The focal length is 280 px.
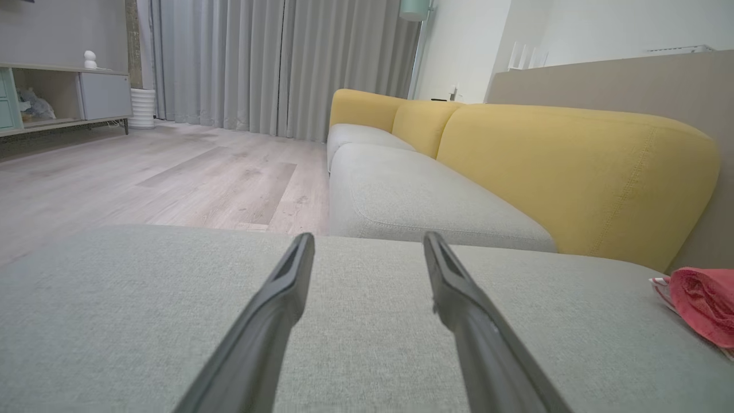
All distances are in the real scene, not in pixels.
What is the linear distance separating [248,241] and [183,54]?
3.743 meters

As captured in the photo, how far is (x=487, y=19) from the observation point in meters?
1.829

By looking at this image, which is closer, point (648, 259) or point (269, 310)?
point (269, 310)

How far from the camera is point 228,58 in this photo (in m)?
3.116

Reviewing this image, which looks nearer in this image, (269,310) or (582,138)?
(269,310)

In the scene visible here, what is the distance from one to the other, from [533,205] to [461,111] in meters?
0.815

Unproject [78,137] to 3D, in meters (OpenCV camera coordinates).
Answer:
(-2.146, -0.598, 1.980)

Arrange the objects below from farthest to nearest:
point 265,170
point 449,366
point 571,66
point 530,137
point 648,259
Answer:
point 265,170 → point 571,66 → point 530,137 → point 648,259 → point 449,366

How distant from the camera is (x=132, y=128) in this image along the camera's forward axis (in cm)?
256.0

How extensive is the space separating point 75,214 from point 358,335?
1.391 meters

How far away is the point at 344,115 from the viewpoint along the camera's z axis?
8.965ft

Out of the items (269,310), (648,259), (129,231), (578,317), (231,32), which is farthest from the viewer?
(231,32)

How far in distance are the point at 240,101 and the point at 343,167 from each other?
2.857 metres

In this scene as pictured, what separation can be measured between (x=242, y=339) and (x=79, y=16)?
10.991ft

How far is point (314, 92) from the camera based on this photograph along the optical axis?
3.369 m

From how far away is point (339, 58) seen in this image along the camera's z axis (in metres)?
3.270

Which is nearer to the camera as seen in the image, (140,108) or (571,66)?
(571,66)

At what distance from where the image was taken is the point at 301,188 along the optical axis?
1781 millimetres

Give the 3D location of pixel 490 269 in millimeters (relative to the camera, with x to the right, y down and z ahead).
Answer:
(175, 73, 394)

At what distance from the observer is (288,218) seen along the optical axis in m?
1.332

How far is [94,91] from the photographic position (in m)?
1.877

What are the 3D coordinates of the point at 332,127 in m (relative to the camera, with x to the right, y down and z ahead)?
(-0.319, -0.859, 2.649)

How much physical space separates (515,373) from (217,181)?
185.0cm
